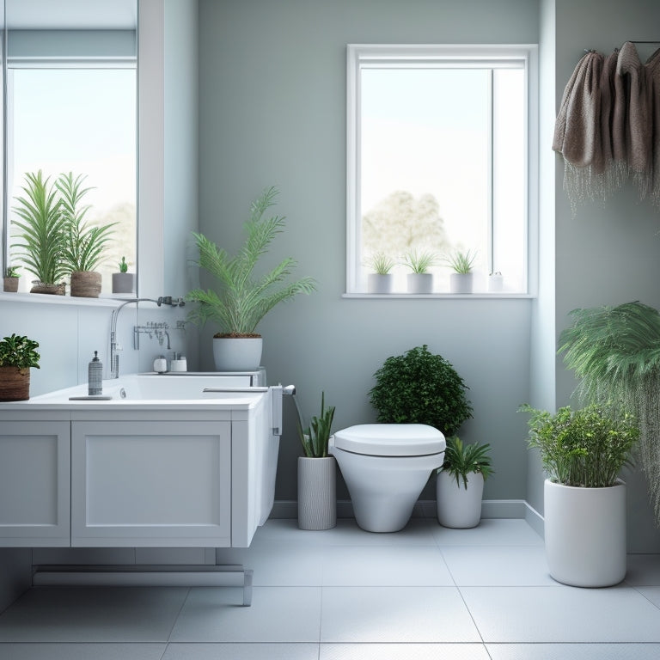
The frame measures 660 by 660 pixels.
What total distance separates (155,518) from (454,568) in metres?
1.31

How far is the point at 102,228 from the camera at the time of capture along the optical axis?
8.32 ft

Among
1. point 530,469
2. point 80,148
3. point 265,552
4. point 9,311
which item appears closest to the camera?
point 9,311

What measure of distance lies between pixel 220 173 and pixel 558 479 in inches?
83.8

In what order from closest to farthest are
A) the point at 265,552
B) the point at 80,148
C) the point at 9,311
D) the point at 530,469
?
1. the point at 9,311
2. the point at 80,148
3. the point at 265,552
4. the point at 530,469

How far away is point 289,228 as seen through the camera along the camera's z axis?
344 cm

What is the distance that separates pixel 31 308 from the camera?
2023 mm

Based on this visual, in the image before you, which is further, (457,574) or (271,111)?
(271,111)

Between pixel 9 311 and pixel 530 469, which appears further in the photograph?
pixel 530 469

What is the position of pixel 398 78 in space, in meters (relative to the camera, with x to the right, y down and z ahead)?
(0.35, -1.30, 3.57)

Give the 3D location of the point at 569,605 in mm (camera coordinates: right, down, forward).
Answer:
(787, 906, 2275)

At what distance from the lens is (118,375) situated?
8.04ft

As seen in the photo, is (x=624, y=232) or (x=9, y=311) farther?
(x=624, y=232)

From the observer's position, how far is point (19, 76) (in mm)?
1995

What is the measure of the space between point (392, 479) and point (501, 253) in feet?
4.49

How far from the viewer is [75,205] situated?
2361 millimetres

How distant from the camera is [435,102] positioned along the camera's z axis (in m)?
3.58

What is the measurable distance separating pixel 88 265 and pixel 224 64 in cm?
157

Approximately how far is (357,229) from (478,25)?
1.16m

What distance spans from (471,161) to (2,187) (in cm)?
241

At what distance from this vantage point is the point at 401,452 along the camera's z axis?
281 cm

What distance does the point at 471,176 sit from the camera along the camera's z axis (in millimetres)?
3605

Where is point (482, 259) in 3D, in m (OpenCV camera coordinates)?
(0.79, -0.37, 3.59)
